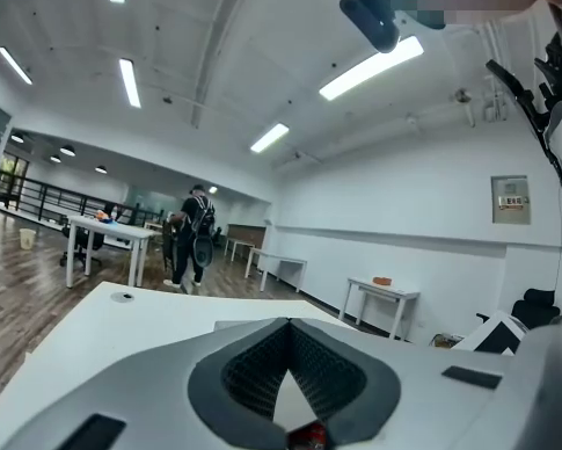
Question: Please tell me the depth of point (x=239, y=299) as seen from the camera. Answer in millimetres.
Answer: 593 millimetres

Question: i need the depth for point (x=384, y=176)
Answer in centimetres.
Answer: 248.0 centimetres

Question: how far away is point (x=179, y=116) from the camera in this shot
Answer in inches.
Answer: 142.2 inches

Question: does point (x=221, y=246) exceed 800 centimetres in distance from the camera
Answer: no

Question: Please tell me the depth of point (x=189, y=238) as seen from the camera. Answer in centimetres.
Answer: 238.6 centimetres

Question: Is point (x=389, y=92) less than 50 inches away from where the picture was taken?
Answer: no

